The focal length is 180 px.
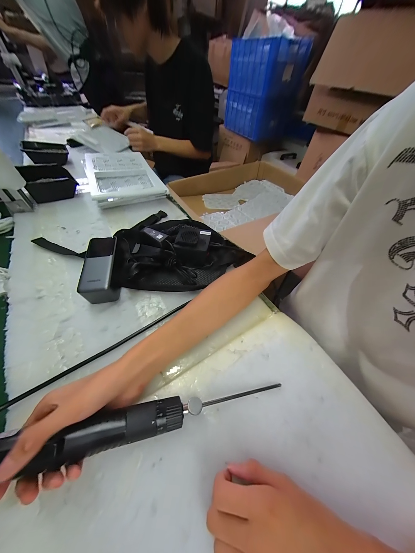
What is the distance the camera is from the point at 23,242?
406 mm

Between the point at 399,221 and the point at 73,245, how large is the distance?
23.08 inches

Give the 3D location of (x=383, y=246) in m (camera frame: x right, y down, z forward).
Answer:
(0.214, -0.037, 0.214)

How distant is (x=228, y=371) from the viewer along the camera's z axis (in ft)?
0.89

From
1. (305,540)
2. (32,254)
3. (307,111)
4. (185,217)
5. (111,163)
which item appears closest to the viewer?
(305,540)

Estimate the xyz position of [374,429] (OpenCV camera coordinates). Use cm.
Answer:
(22.7, 20.9, 23.8)

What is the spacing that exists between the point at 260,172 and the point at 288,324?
100.1 cm

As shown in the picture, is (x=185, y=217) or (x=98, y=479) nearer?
(x=98, y=479)

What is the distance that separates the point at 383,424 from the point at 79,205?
0.84 m

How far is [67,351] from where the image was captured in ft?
0.92

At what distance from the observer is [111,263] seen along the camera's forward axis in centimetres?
32.7

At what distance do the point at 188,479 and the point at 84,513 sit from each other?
0.11m

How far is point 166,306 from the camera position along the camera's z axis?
34.4 centimetres

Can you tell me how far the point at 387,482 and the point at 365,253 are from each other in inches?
10.74

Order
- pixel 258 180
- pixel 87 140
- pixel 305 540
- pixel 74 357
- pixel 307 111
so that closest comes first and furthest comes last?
1. pixel 305 540
2. pixel 74 357
3. pixel 87 140
4. pixel 258 180
5. pixel 307 111

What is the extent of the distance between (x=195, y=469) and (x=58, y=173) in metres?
0.84

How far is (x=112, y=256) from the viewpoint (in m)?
0.34

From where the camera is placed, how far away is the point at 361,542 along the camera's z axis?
0.15 m

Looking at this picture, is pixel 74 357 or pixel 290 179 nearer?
pixel 74 357

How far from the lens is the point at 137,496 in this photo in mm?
194

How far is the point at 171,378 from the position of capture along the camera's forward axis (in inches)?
10.42

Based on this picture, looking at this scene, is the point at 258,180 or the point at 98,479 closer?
the point at 98,479

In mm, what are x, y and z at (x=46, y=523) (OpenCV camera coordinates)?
(-163, 250, 177)
